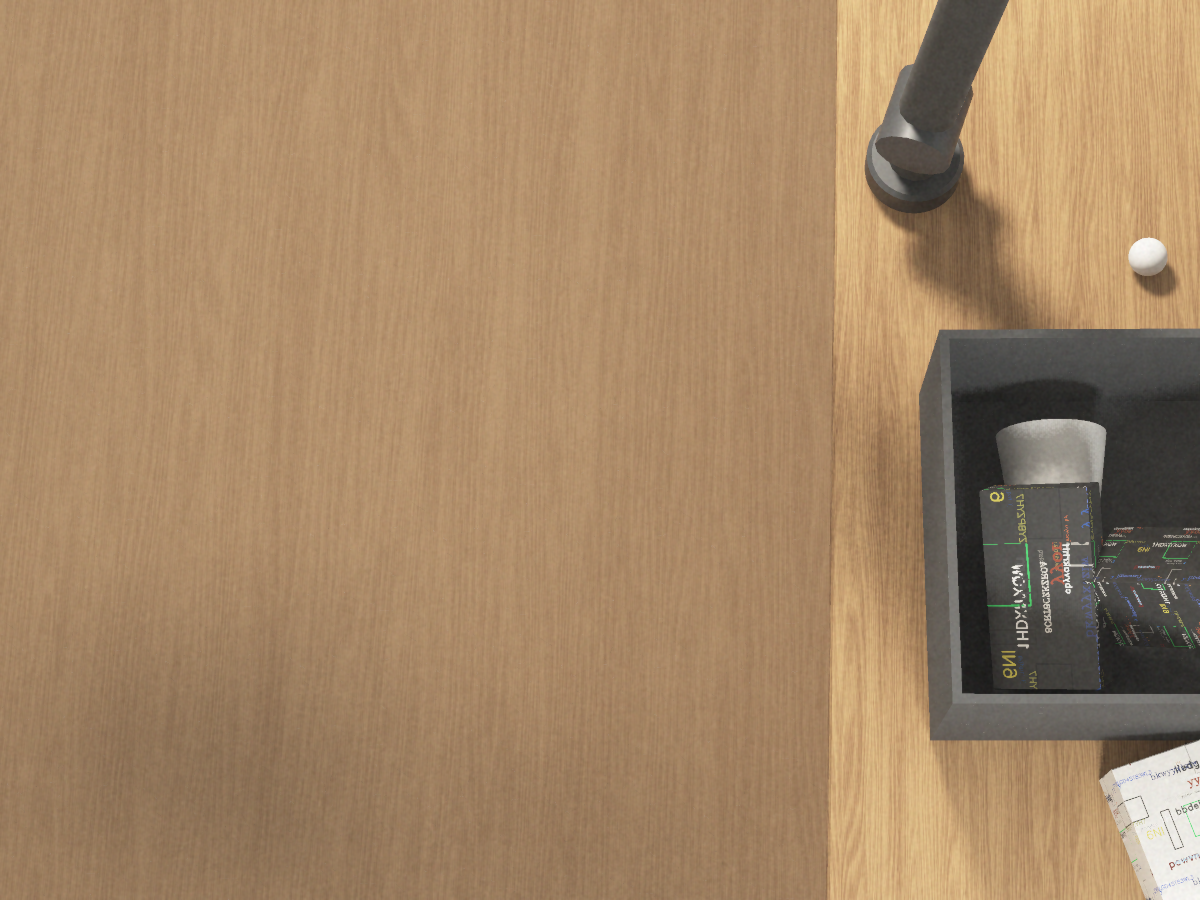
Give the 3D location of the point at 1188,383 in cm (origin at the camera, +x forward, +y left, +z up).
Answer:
(199.3, -49.3, 5.6)

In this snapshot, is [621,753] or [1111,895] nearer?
[1111,895]

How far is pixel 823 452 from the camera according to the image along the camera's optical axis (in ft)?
9.464

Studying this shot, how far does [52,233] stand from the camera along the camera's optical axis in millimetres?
2998

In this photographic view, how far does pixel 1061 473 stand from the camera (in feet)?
6.357

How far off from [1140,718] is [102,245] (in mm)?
1611

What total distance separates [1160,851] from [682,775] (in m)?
0.969

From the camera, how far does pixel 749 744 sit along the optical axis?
2787 millimetres

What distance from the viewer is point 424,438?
290.6 cm

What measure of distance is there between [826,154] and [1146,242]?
0.979m

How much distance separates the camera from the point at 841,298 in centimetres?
208.0

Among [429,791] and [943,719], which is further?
[429,791]

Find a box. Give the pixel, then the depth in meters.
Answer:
[1044,586], 1.900 meters

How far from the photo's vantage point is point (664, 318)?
2940 mm

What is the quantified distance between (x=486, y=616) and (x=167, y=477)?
430mm

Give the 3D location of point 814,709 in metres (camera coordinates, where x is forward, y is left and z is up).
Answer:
(2.796, -0.252, -0.305)

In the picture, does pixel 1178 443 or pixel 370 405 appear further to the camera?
pixel 370 405

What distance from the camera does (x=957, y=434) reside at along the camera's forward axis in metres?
2.038
